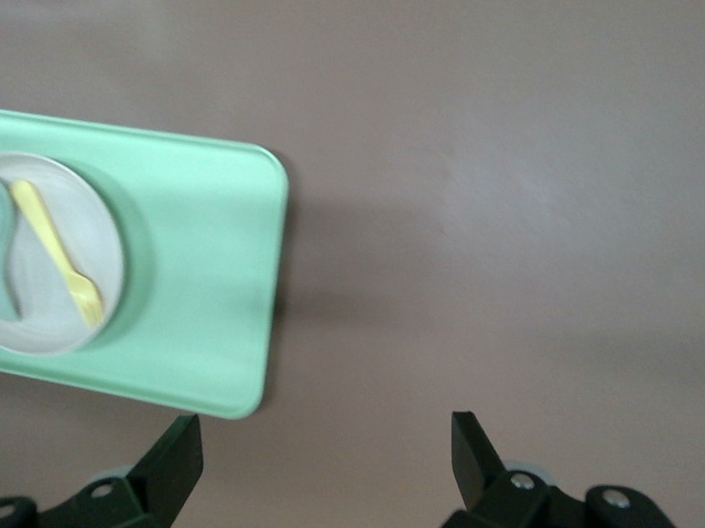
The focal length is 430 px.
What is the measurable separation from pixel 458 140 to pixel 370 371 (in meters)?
0.227

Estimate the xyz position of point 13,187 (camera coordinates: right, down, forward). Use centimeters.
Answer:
(-33.2, -7.6, 41.0)

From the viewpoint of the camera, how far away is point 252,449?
436 mm

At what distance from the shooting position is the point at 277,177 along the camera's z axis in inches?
15.42

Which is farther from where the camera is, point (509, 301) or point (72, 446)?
point (72, 446)

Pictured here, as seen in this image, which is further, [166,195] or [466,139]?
[166,195]

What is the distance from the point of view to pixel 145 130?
0.399 m

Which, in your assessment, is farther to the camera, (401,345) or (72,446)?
(72,446)

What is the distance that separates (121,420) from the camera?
0.449 metres

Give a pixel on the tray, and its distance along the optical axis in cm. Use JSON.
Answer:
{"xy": [199, 298], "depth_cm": 41.7}

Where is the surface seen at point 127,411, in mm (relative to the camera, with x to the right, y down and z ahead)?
(-241, 155, 447)

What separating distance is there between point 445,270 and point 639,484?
27.2cm

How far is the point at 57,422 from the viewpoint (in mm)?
459

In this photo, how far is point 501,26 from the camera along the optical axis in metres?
0.355

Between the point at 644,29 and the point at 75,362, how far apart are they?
0.612 m

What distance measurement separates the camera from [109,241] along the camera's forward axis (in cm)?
41.9

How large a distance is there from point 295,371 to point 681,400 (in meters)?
0.354

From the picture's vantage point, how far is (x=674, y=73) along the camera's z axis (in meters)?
0.344
